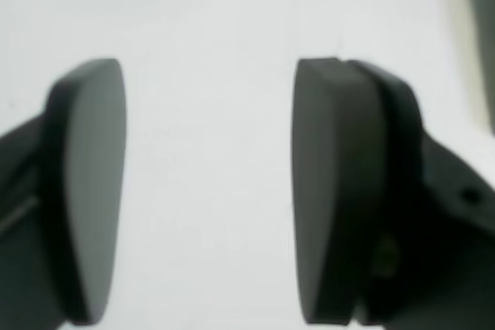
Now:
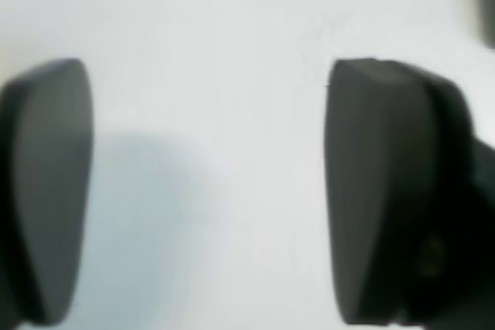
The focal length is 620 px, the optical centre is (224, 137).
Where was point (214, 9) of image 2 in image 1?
[254, 120]
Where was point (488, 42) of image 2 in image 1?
out of view
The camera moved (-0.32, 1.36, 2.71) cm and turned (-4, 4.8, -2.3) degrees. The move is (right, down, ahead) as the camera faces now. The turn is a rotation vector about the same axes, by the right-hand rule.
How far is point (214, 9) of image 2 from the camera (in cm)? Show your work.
Same point in image 1: (254, 120)
Lens distortion: small
Corrected for the turn = (254, 120) rotated by (4, -4.8, 2.3) degrees = (204, 77)
Shift in y = 77 - 9 = 68 px
Pixels from centre = 77 - 137 = -60 px
Depth = (focal length × move down - pixels from centre × move ahead) / shift = (620 × 1.36 - (-60) × 2.71) / 68 = (843.2 - (-162.6)) / 68 = 1005.8 / 68 = 14.8 cm
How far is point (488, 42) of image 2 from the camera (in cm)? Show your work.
Same point in image 1: out of view, so can't triangulate
Depth by eye ≈ 16.0 cm
